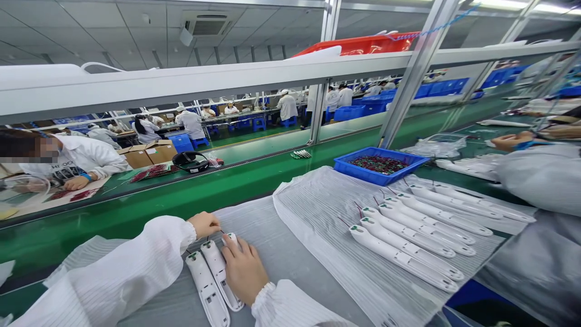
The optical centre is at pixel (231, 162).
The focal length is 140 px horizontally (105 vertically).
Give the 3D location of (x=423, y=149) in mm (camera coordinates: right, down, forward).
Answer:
(870, -76, 649)

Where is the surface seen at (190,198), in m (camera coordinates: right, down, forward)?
(-0.166, 0.196, 0.571)

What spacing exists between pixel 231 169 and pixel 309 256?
53.0 cm

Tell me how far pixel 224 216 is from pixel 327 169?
0.47m

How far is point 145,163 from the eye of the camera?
1.78 meters

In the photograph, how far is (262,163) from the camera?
77.1cm

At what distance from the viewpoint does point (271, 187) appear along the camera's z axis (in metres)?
0.59

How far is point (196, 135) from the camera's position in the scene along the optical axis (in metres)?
3.44

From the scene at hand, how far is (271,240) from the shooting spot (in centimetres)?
34.9

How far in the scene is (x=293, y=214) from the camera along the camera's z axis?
412 millimetres

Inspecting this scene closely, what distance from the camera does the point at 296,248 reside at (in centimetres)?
32.4

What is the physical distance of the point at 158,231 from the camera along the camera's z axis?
25.7cm

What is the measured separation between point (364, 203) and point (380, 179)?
0.446 feet

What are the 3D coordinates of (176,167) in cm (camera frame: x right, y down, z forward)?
(-33.9, 4.3, 88.1)

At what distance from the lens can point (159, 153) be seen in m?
1.82

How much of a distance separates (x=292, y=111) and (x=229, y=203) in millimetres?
4515
